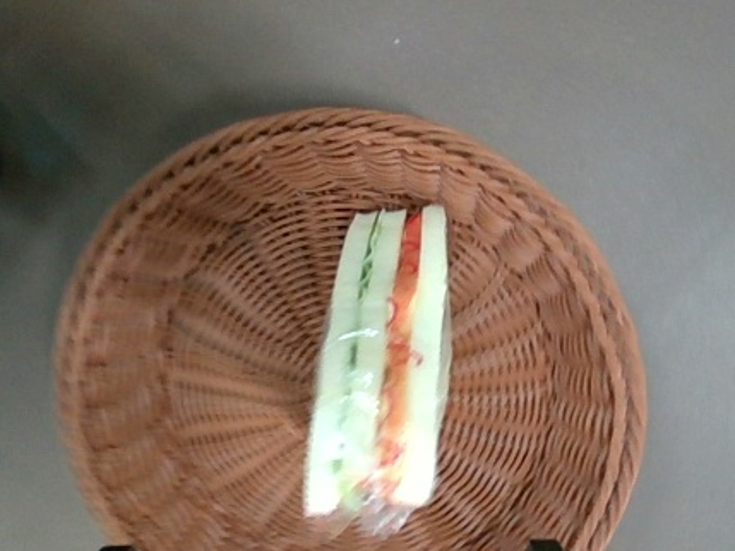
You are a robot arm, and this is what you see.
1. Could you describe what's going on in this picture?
A round brown wicker basket sits on a plain grey surface, seen from above. Inside it lies a sandwich in clear plastic wrap, with white bread and green and orange-red fillings showing.
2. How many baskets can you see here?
There is one basket.
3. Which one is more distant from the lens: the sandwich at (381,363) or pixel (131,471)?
pixel (131,471)
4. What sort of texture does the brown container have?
It has a woven, wicker-like texture with a braided rim.
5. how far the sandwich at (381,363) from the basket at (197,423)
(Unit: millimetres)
158 millimeters
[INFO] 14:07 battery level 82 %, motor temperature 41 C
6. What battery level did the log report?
82 %
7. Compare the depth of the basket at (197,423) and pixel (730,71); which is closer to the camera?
pixel (730,71)
